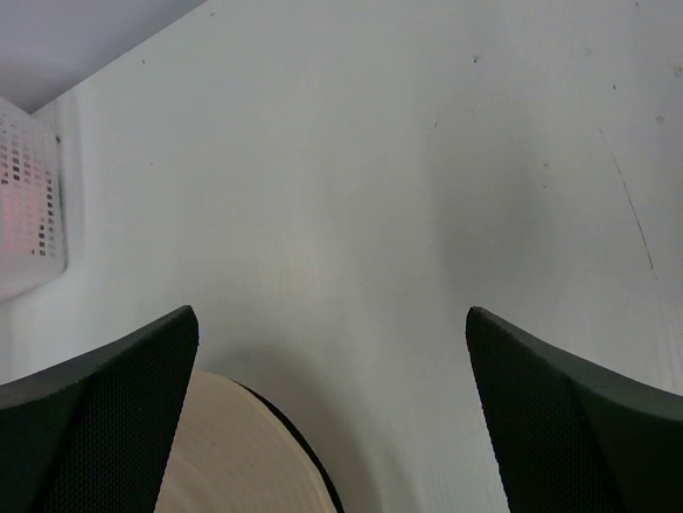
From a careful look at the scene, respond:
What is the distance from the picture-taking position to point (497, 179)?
30.0 centimetres

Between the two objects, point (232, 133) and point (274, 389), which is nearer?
point (274, 389)

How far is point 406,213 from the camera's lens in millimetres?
330

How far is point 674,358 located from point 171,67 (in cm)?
49.8

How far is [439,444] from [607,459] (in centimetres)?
24.8

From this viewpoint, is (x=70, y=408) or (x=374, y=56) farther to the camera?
(x=374, y=56)

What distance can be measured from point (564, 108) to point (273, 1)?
0.909 feet

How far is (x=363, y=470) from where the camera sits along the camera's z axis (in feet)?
1.072

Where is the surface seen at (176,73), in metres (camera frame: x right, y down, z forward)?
(-0.171, -0.191, 0.472)

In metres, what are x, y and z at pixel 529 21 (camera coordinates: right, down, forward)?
(0.124, -0.154, 0.300)

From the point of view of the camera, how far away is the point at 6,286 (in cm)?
48.7

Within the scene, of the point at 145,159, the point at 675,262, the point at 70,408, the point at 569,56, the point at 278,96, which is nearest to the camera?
the point at 70,408

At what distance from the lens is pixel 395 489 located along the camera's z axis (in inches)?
12.35

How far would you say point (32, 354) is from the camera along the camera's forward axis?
56.2 centimetres

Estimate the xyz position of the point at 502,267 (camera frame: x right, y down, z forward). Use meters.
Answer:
(0.103, 0.007, 0.293)

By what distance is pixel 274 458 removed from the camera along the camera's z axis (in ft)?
0.897

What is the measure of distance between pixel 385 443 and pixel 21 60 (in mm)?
575

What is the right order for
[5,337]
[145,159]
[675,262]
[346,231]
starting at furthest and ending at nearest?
1. [5,337]
2. [145,159]
3. [346,231]
4. [675,262]

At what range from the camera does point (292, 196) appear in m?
0.382

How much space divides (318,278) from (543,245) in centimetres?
16.5

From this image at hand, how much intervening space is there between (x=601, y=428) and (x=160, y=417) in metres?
0.101

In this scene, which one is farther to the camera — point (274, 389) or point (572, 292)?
point (274, 389)

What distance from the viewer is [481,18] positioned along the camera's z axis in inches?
12.46
